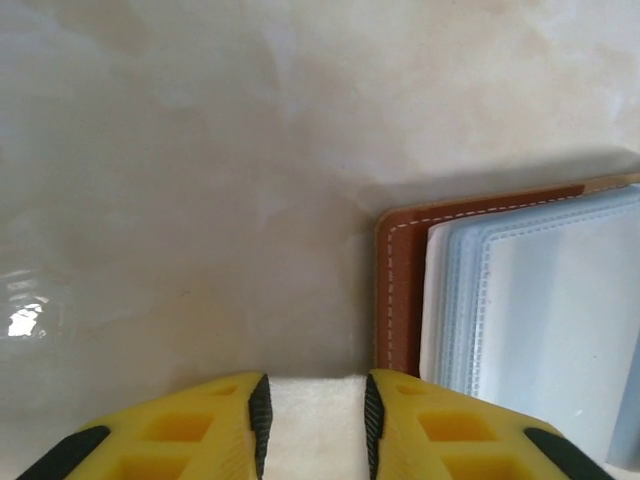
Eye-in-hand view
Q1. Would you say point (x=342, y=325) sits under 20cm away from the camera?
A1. Yes.

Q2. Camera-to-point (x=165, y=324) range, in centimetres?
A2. Approximately 8.0cm.

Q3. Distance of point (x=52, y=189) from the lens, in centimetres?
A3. Approximately 6.6cm.

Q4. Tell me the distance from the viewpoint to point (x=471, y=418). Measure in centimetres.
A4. Approximately 6.8cm.

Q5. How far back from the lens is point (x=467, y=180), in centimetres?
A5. Approximately 9.1cm.

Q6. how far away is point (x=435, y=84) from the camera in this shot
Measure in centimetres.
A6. Approximately 8.1cm.

